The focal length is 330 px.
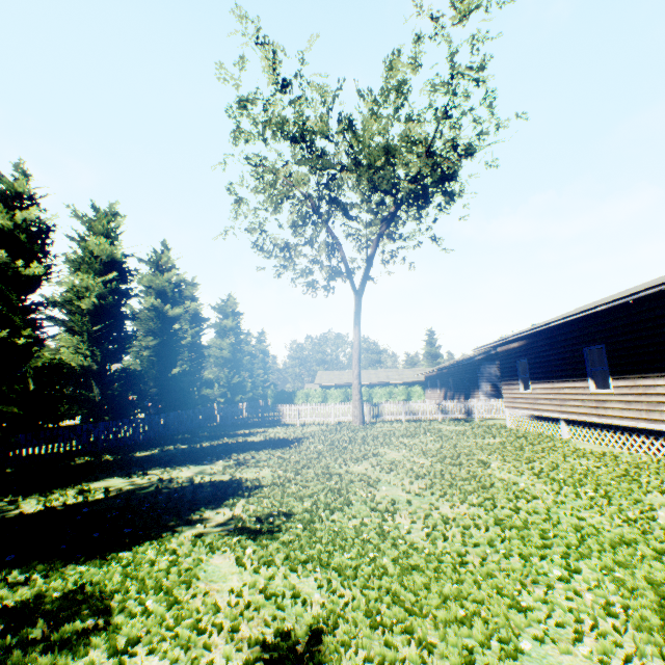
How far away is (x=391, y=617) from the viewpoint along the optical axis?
320 cm

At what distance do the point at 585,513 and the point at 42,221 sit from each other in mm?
18177

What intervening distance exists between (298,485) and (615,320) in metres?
11.0

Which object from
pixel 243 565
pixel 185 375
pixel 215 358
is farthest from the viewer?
pixel 215 358

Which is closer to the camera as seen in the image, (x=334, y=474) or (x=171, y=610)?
(x=171, y=610)

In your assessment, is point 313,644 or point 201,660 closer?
point 201,660

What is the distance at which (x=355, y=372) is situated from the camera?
22.0m

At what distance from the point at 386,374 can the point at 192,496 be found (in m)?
48.6

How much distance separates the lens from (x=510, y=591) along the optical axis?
3451 mm

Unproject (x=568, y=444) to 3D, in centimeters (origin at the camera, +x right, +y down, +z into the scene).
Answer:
(868, 410, 1220)

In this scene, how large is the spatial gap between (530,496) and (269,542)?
5.17m

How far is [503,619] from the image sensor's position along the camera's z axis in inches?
120

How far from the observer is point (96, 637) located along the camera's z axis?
296cm

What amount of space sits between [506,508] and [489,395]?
2292 cm

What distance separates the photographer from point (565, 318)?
1111 centimetres

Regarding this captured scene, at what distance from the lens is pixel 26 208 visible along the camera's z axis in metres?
13.4

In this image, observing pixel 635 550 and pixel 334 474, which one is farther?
pixel 334 474

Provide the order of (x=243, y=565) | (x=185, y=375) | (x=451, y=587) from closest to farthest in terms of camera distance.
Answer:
1. (x=451, y=587)
2. (x=243, y=565)
3. (x=185, y=375)

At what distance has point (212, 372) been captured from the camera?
1416 inches

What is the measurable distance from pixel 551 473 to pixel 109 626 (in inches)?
352

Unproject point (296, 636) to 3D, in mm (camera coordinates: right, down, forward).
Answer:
(-323, 2737, 2994)

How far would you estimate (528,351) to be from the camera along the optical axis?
52.1 feet

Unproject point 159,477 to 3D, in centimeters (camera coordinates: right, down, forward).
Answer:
(-438, 367, 842)
